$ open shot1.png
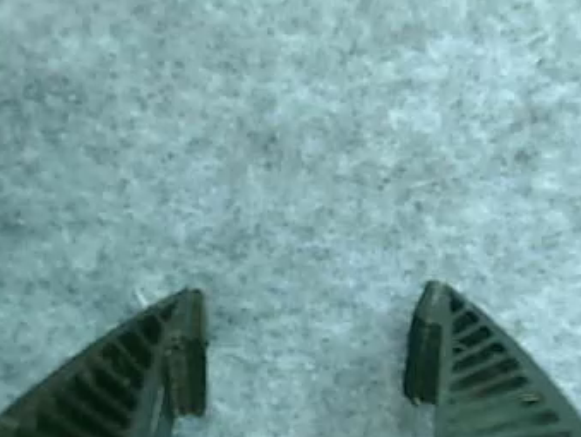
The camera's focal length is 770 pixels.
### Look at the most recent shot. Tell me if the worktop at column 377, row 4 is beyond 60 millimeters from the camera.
yes

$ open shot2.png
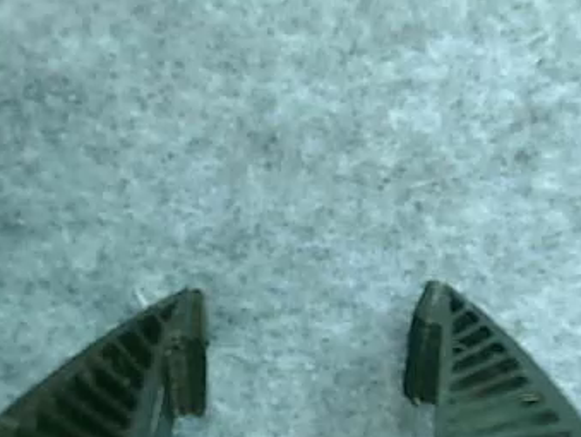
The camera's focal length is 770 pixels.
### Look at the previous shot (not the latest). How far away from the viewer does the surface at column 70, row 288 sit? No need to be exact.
~136 millimeters

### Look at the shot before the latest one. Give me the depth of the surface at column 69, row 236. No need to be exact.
~136 millimeters

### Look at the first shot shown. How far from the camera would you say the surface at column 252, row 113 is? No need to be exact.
~138 millimeters

